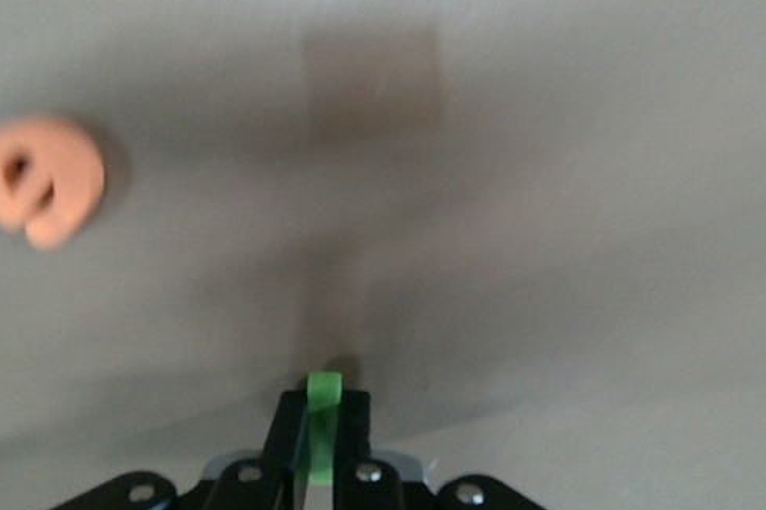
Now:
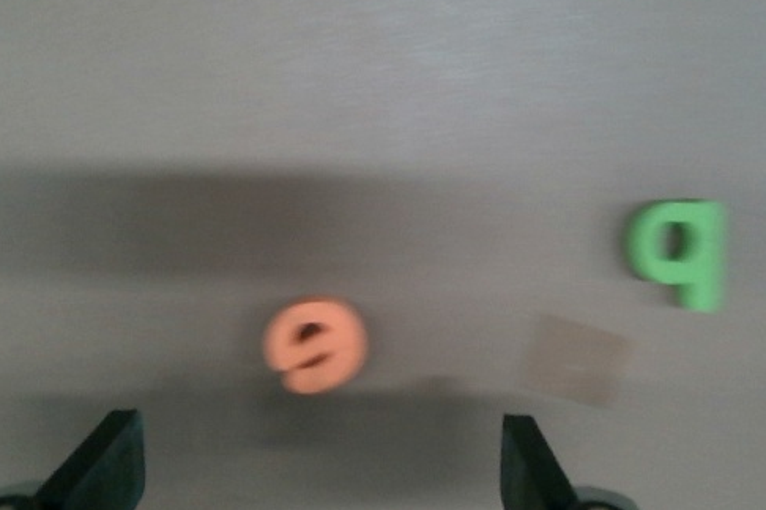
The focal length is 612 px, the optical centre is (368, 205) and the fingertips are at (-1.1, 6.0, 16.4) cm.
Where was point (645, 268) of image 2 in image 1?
out of view
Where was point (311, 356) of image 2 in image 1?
[36, 192]
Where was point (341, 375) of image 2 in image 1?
[81, 205]
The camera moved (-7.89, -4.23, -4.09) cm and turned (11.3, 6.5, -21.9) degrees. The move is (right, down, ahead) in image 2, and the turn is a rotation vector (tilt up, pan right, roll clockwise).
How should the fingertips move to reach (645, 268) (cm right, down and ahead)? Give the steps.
In image 1: out of view, so can't triangulate
Depth ≈ 17.4 cm
Right of the camera = (x - centre x) * depth / focal length = (645 - 368) * 17.4 / 612 = 7.9 cm
Down from the camera = (y - centre y) * depth / focal length = (268 - 205) * 17.4 / 612 = 1.8 cm
Offset = (right, down, depth) - fingertips = (7.9, 1.8, 17.4) - (-1.1, 6.0, 16.4) = (9.0, -4.2, 1.0) cm
Between the fingers? no
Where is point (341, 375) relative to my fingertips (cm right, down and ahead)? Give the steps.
In image 1: (81, 205)
Lens distortion: small
Without the rotation = (81, 205) rotated by (-11.3, -6.5, 21.9) degrees = (-9, 199)
Disparity in x = -9 - 341 = -350 px
Pixels from centre = -9 - 368 = -377 px
Depth = (focal length * move right - pixels from centre * move ahead) / disparity = (612 * (-7.89) - (-377) * (-4.09)) / (-350) = (-4828.68 - 1541.93) / (-350) = -6370.61 / (-350) = 18.2 cm
Right of the camera = (x - centre x) * depth / focal length = (341 - 368) * 18.2 / 612 = -0.8 cm
Down from the camera = (y - centre y) * depth / focal length = (375 - 205) * 18.2 / 612 = 5.1 cm
Offset = (right, down, depth) - fingertips = (-0.8, 5.1, 18.2) - (-1.1, 6.0, 16.4) = (0.3, -0.9, 1.8) cm
Between the fingers? no
